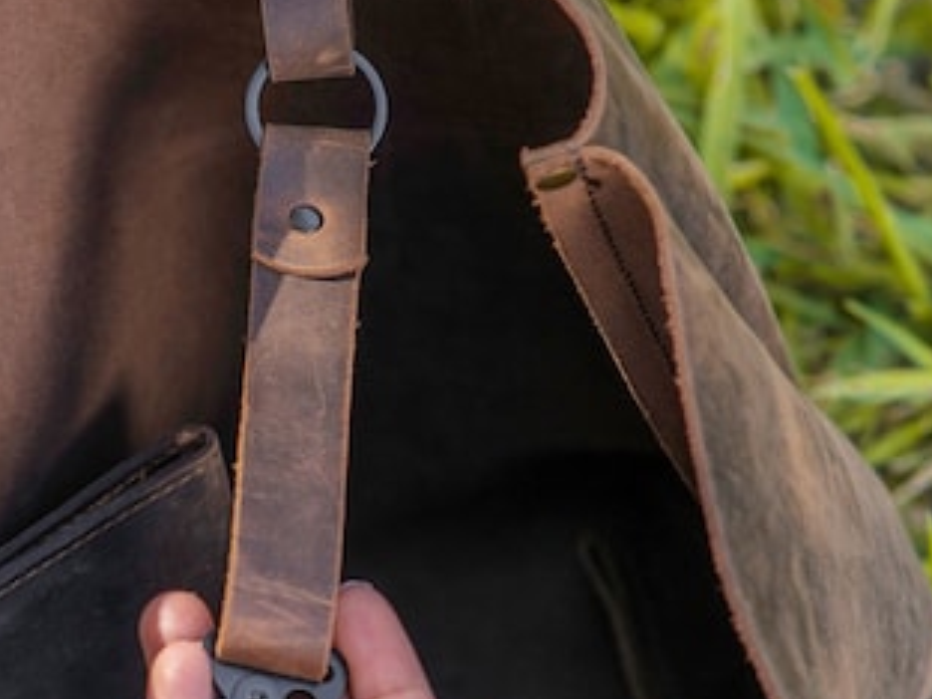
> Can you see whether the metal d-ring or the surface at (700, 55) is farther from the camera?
The surface at (700, 55)
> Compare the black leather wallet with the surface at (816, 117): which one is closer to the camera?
The black leather wallet
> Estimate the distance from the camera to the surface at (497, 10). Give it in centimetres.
70.7 centimetres
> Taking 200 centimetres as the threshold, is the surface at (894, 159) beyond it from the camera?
No
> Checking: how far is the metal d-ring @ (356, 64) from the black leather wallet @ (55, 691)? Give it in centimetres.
15.2 centimetres
